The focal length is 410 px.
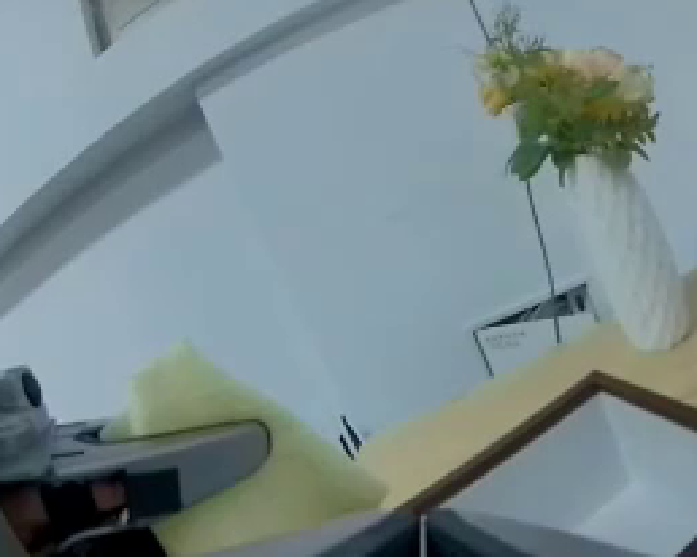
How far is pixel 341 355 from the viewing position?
95.5 cm

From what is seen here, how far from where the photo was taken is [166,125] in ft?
3.35

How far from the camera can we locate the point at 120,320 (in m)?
1.13

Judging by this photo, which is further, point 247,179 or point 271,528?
point 247,179

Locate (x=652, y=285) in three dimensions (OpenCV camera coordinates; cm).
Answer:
(26.4, 0.2, 29.6)

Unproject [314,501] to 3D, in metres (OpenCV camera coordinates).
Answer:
(-0.021, 0.117, 0.198)

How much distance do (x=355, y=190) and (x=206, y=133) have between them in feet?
1.41

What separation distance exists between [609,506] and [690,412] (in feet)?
0.35

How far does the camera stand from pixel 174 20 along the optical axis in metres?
0.85

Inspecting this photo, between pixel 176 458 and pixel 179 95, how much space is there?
38.22 inches

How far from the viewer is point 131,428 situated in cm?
18.2

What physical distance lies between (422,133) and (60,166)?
887mm

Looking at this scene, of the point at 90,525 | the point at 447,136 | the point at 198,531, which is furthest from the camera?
the point at 447,136

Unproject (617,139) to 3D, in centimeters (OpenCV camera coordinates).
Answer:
(22.0, -12.2, 28.8)

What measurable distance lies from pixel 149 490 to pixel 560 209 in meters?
0.91

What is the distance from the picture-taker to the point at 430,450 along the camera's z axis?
0.40 meters

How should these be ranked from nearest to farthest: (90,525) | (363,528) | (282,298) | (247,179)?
(363,528), (90,525), (247,179), (282,298)

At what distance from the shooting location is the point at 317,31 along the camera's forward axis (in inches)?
33.66

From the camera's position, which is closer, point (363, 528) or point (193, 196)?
point (363, 528)

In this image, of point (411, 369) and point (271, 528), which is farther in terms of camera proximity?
point (411, 369)

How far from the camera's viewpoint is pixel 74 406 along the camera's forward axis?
1.20 m

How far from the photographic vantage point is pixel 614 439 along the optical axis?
0.20 m

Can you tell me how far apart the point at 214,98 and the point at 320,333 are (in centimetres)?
59.8
